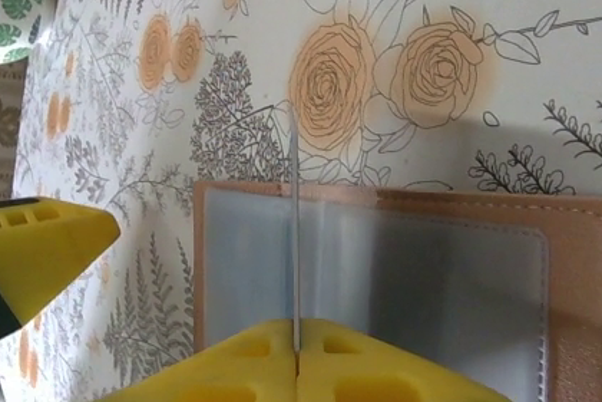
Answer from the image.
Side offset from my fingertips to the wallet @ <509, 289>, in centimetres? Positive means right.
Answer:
4.3
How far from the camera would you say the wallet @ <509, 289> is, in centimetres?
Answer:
11.1
